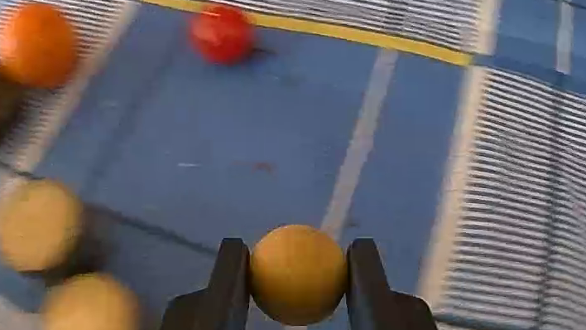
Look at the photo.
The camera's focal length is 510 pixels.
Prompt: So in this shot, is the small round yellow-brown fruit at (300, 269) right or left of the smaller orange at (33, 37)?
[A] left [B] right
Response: [B]

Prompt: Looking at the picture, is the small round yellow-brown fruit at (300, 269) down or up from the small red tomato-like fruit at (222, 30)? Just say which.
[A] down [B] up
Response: [A]

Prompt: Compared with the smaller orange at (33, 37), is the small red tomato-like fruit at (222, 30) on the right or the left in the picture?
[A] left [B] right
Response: [B]

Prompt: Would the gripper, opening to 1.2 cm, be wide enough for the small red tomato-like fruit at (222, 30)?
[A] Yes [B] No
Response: [B]

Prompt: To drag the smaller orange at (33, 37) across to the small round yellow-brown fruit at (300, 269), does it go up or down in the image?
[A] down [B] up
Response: [A]

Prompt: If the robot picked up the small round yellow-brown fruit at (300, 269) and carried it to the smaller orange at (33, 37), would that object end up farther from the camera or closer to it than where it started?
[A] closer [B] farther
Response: [B]

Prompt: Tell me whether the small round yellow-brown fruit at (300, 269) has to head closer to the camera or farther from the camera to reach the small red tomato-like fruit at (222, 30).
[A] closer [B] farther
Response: [B]

